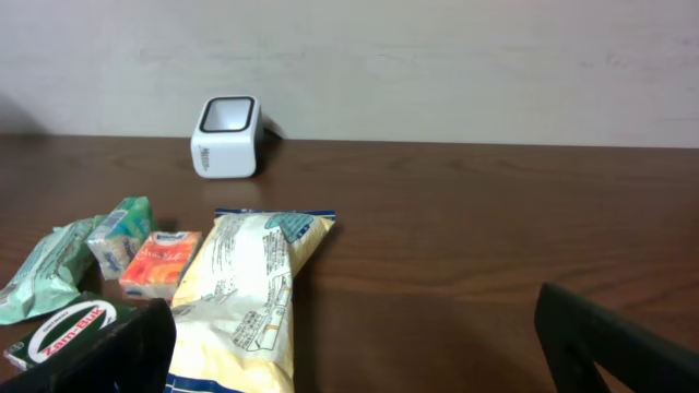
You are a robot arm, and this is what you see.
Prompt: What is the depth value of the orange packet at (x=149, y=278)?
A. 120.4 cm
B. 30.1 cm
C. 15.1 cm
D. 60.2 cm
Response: B

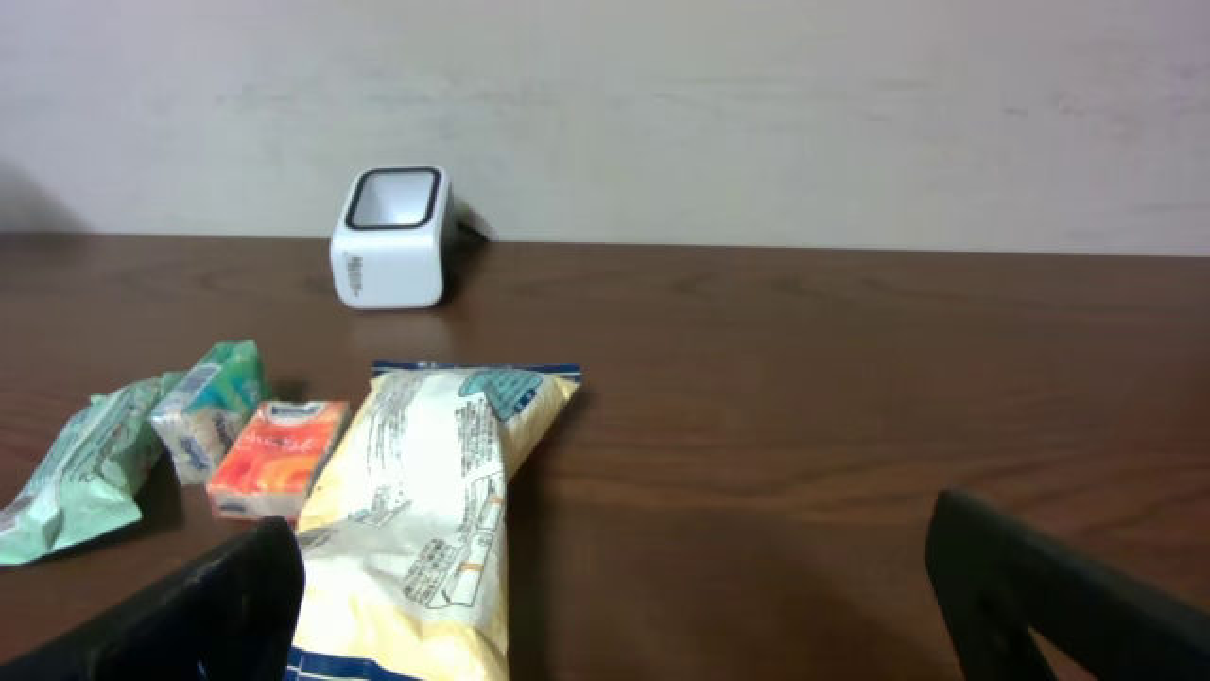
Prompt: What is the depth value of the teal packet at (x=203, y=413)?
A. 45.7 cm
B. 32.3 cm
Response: B

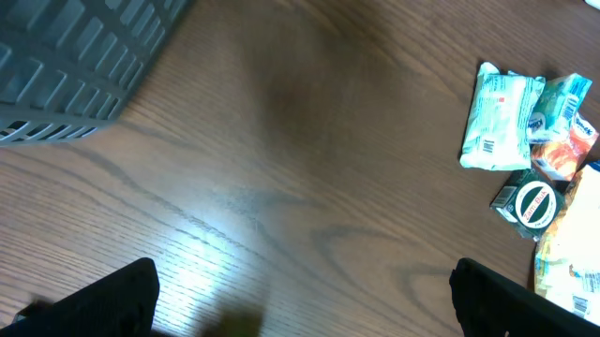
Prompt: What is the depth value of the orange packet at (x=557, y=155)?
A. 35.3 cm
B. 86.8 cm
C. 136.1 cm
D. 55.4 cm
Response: A

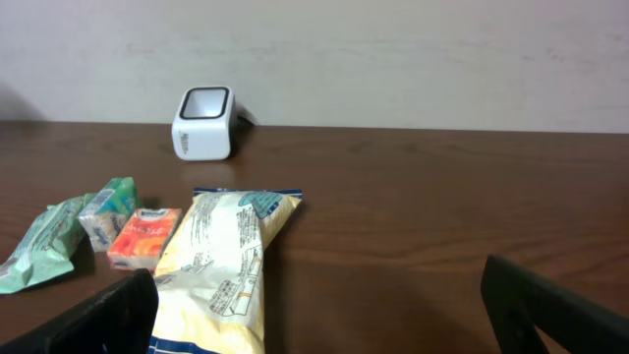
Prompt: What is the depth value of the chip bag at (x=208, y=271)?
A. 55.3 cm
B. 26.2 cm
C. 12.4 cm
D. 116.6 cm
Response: B

